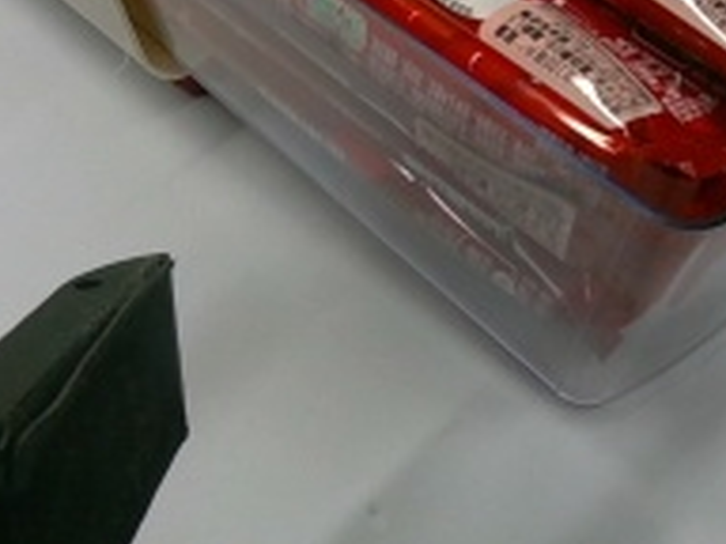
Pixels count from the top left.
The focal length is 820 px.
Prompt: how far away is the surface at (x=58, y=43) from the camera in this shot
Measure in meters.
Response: 0.22 m

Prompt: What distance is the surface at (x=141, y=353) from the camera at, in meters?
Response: 0.09 m

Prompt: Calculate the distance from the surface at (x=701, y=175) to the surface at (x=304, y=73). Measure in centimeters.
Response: 6 cm

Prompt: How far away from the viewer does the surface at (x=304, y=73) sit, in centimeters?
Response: 13 cm

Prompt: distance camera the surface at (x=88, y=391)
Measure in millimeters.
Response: 78 mm

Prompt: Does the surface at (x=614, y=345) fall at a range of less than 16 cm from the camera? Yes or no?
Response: yes

